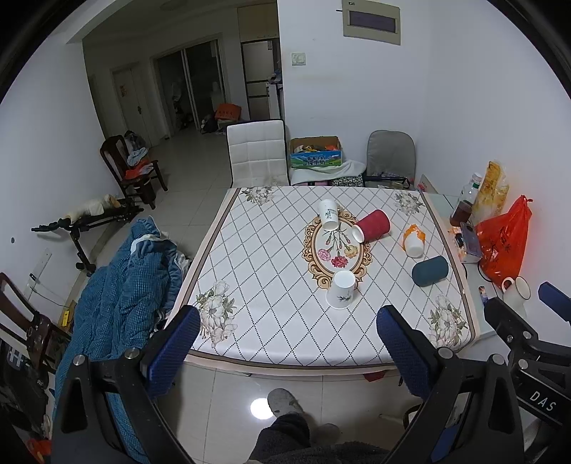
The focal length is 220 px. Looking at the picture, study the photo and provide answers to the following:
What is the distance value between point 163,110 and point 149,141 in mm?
762

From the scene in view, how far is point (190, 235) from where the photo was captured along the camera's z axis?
1.83m

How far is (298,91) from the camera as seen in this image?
3.986 ft

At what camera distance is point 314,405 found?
893 millimetres

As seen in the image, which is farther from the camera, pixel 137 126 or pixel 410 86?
pixel 137 126

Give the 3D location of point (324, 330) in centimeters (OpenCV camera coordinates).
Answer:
(9.1, 21.3, 49.4)

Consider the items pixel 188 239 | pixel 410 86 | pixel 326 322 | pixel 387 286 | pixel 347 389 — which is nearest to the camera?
pixel 326 322

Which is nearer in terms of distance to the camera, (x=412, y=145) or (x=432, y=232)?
(x=432, y=232)

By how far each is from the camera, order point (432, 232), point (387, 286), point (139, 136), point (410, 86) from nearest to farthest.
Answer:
point (387, 286)
point (432, 232)
point (410, 86)
point (139, 136)

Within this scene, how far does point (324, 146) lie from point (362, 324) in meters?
1.32

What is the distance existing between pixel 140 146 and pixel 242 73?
7.363ft

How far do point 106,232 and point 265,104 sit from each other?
3.40 metres

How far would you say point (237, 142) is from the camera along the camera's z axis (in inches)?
53.83

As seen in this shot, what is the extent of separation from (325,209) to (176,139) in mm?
4649

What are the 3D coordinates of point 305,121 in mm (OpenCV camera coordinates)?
(129, -860, 1377)

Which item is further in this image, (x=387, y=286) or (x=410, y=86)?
(x=410, y=86)

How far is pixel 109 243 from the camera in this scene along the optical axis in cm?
179.8

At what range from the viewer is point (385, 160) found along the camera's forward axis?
141.9 centimetres

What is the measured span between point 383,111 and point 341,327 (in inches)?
56.81

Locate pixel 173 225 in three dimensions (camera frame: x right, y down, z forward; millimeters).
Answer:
(-1126, -176, 1956)

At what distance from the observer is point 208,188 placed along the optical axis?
2.35 m

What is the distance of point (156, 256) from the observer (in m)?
0.97

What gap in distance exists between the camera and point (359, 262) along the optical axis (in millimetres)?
629
